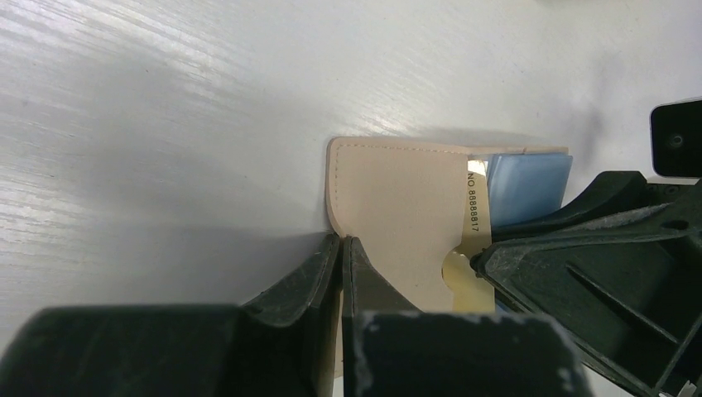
Is the printed number seen at 474,207 more distant from the camera than 10 inches? Answer yes or no. No.
Tell which is farther away: pixel 221,65 or pixel 465,129. Pixel 465,129.
I'd like to know the distance between the printed number seen at 474,207 and pixel 221,65. I need it in inches. Roughly is fine. Write numbers in words. Five inches.
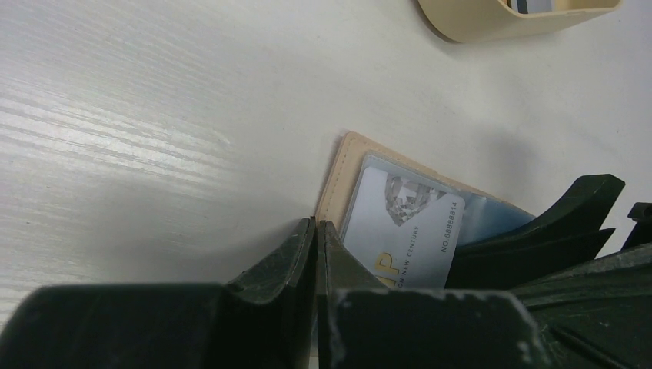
Is the whitish credit card seen at 408,231 more distant from the camera than 9 inches? Answer yes or no. No.
Tell which is farther away: pixel 578,304 or pixel 342,28. Pixel 342,28.
I'd like to know the distance between the whitish credit card seen at 408,231 and pixel 96,167. I need it in inches. Roughly is fine. Write numbers in words. Five inches.
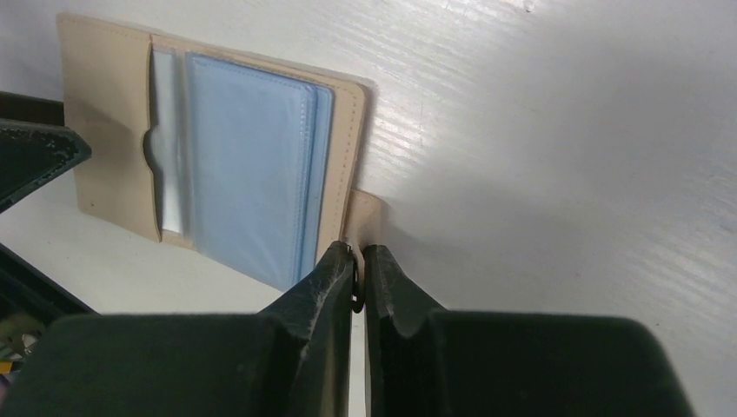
Is the light blue leaves seen at 252,165 more distant from the camera than 10 inches? Answer yes or no. No.
I'd like to know the distance between pixel 309,28 and pixel 722,168. I need it in inches. Roughly is fine. Write numbers in words. Six inches.
